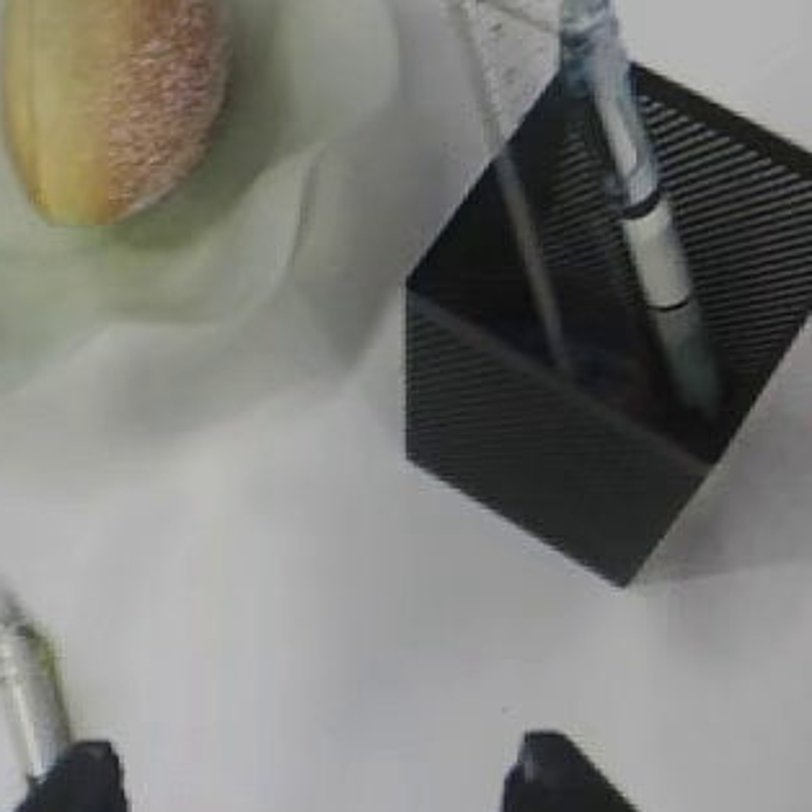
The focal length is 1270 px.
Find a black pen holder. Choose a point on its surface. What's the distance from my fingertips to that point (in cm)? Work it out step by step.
Where the fingertips would meet: at (308, 772), depth ≈ 12.1 cm
Black pen holder: at (588, 453), depth ≈ 27.2 cm
Forward = object depth - fingertip depth = 27.2 - 12.1 = 15.1 cm
Right of the fingertips ≈ 5.8 cm
Down from the fingertips ≈ -3.7 cm
Total distance = √(forward² + right² + down²) = √(15.1² + 5.8² + (-3.7)²) = 16.6 cm
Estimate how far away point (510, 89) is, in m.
0.259
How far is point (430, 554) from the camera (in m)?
0.350
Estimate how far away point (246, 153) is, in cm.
38.4
